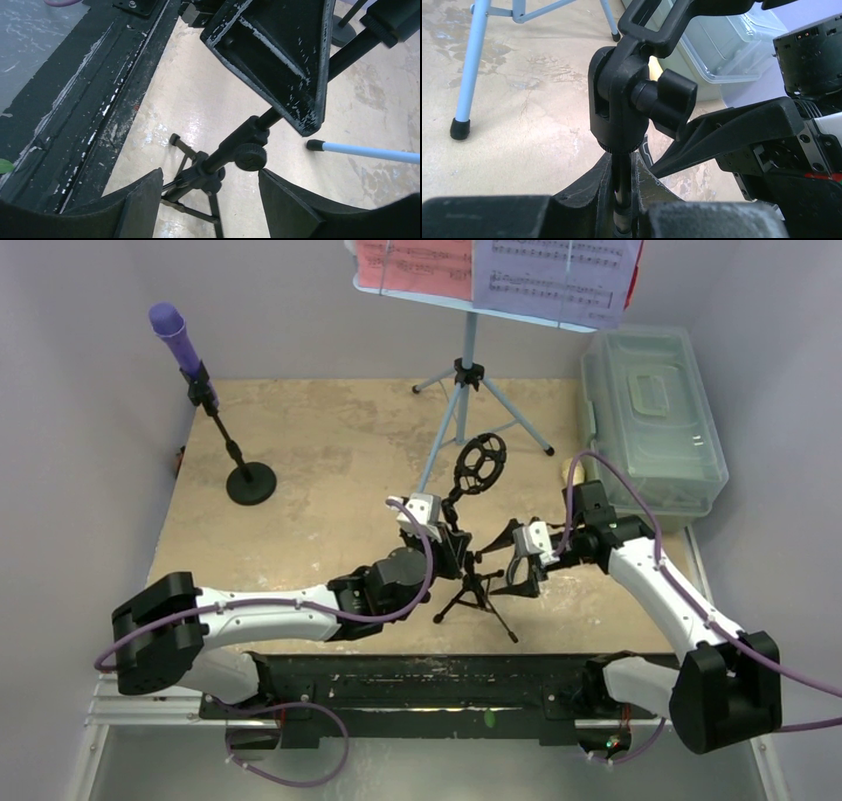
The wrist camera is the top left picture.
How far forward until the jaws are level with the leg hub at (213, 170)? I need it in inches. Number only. 0.9
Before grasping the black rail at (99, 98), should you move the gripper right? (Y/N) N.
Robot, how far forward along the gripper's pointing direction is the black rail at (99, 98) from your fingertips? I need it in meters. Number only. 0.172
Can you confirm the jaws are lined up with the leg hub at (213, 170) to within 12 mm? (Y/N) N.
